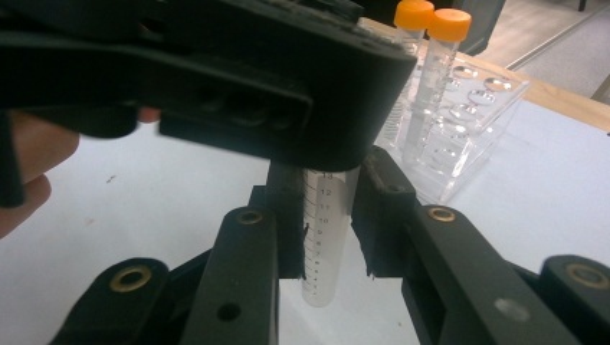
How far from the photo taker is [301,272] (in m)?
0.094

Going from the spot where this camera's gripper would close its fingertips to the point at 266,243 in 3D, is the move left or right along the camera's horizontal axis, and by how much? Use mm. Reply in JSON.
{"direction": "left", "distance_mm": 18}

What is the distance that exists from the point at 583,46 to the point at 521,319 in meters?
2.720

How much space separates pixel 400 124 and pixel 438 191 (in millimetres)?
58

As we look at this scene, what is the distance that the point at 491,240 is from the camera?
0.691 feet

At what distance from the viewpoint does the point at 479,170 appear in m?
0.257

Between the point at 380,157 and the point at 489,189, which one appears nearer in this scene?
the point at 380,157

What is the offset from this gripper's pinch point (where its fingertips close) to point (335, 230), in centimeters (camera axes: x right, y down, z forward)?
(0.2, 1.3, -0.6)

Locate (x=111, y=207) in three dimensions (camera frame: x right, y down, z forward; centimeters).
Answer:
(-14.2, 2.6, 22.9)

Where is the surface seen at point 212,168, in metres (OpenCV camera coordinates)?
(-0.076, -0.003, 0.258)

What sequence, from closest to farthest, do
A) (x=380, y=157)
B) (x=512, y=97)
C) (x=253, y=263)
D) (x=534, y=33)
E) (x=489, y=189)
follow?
(x=253, y=263), (x=380, y=157), (x=512, y=97), (x=489, y=189), (x=534, y=33)

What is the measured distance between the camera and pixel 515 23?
2.228m

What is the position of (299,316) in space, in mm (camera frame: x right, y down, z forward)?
(-3, 82, 176)

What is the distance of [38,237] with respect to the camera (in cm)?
21.1

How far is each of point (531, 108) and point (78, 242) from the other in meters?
0.414

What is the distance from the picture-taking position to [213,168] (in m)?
0.258

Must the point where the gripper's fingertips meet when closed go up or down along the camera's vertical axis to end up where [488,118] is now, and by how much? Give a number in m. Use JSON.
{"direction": "up", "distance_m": 0.039}

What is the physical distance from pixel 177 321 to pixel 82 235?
190 millimetres

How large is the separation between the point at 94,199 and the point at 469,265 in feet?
0.844

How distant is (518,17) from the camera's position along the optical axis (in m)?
2.303

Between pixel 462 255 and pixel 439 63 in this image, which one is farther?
pixel 439 63

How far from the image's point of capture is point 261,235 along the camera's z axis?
0.076m

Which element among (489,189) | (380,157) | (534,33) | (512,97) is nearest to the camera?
(380,157)

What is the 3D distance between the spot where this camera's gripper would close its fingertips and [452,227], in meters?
0.045

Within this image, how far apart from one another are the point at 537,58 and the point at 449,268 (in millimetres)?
2376

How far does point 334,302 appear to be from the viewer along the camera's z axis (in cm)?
18.2

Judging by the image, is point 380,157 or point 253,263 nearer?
point 253,263
